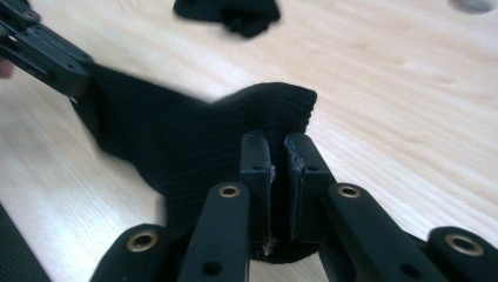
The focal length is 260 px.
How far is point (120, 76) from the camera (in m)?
0.14
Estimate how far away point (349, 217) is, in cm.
6.1
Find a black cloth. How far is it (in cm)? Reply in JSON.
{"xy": [246, 15], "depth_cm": 30.2}
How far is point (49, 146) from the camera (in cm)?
22.8
